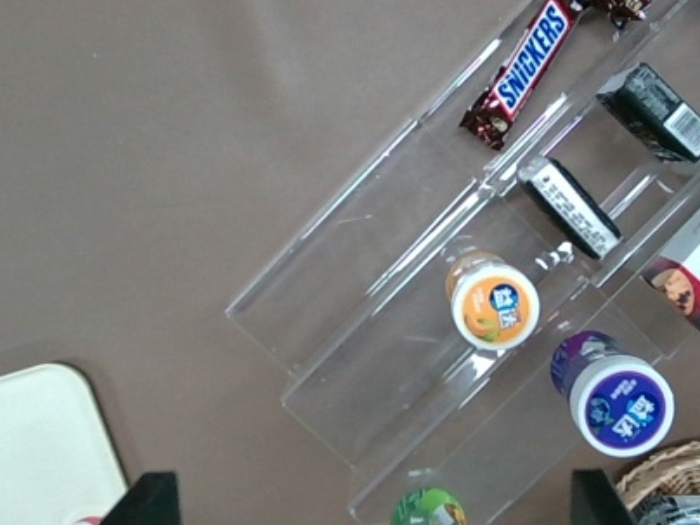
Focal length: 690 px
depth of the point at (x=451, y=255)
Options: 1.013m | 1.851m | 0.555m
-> 0.555m
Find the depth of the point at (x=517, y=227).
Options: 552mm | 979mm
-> 552mm
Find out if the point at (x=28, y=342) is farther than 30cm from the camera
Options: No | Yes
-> Yes
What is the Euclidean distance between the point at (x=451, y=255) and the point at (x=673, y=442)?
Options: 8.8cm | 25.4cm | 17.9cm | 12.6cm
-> 25.4cm
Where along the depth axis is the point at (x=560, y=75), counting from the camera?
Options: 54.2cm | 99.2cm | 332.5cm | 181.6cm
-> 54.2cm
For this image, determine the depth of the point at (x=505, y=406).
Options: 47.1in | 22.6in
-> 22.6in
